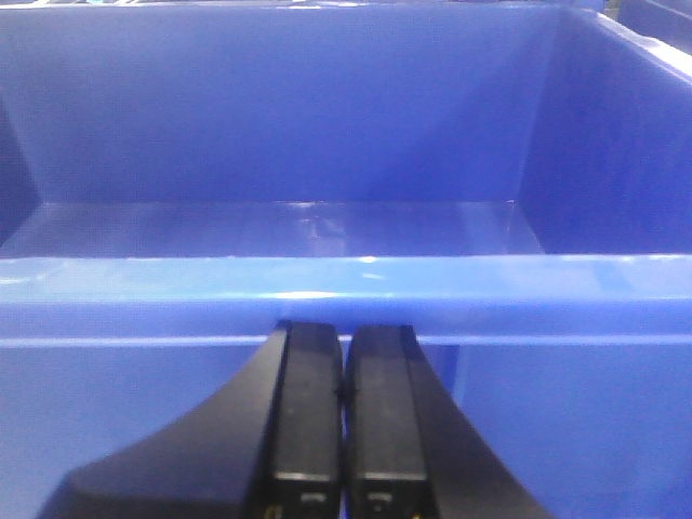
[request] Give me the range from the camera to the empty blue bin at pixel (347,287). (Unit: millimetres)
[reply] Roughly 126 millimetres
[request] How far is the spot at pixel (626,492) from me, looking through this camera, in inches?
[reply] Roughly 7.9 inches
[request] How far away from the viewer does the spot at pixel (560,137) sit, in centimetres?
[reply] Roughly 37.8 centimetres
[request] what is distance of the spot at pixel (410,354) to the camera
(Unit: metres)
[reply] Roughly 0.114 metres
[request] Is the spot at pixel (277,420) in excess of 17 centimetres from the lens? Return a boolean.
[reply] False
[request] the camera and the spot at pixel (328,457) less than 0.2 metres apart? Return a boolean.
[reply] True
